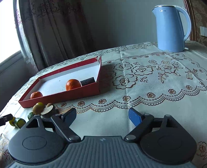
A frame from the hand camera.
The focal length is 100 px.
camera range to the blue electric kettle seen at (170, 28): 0.287 meters
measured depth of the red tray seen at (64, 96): 0.228 meters
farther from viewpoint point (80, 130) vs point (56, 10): point (56, 10)
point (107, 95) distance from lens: 0.220 meters
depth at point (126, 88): 0.223 meters
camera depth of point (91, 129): 0.155 meters
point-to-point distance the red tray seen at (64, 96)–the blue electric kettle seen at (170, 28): 0.488 meters
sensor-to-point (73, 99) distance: 0.241 meters
